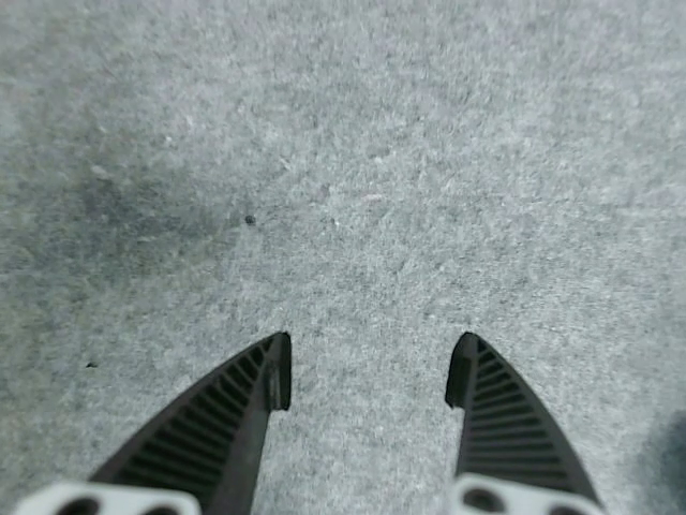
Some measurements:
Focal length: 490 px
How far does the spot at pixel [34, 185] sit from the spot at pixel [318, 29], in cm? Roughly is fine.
17

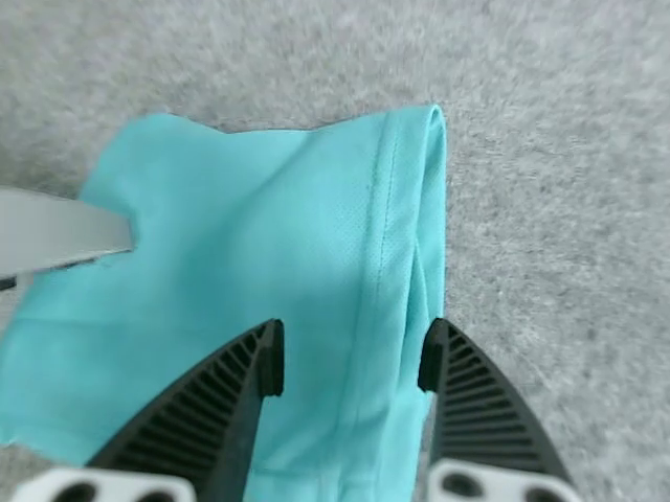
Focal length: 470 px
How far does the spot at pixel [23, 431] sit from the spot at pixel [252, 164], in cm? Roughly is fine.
14

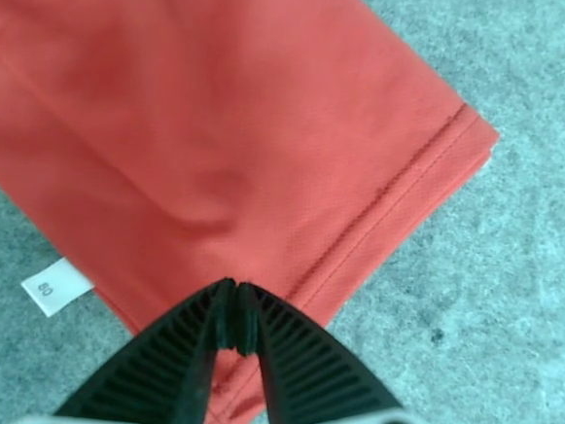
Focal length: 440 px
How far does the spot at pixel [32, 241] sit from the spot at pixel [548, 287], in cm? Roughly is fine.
21

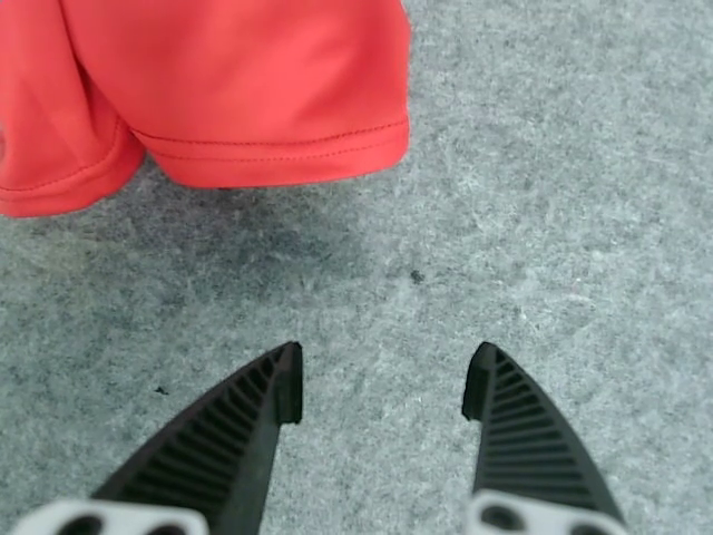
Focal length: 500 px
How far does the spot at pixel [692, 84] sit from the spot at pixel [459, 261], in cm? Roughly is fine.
13

